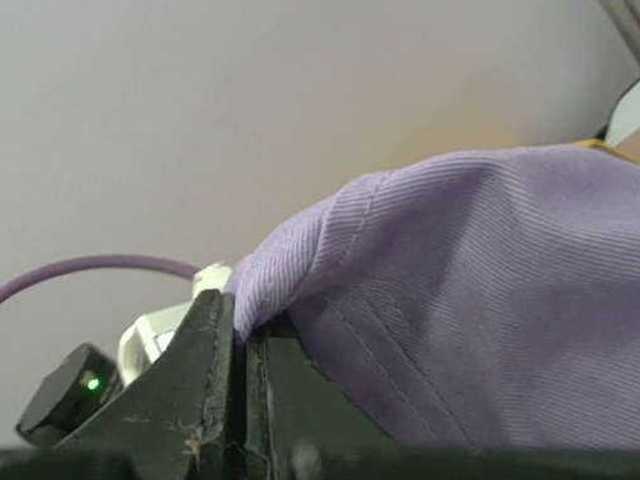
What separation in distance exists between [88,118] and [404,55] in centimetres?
36.1

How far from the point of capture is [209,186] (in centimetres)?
87.4

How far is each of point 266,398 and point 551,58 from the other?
971 mm

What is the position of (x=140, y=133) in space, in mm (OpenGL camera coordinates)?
(-189, 112, -829)

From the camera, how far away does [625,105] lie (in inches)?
37.17

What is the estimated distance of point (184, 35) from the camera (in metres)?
0.818

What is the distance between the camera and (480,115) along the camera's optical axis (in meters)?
0.975

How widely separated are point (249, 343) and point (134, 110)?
0.743 metres

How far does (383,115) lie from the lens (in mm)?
928

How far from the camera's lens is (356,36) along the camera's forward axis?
2.920ft

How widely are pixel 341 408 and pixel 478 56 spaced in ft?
2.991

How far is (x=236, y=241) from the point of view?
90.5cm

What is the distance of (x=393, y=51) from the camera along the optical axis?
0.911m

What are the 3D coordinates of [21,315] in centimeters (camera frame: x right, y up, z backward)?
(-31.8, -8.0, -83.6)

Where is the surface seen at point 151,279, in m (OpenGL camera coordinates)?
(-0.186, -0.043, -0.878)

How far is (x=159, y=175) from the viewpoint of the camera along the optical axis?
0.849 meters

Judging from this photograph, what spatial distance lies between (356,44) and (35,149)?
0.365m
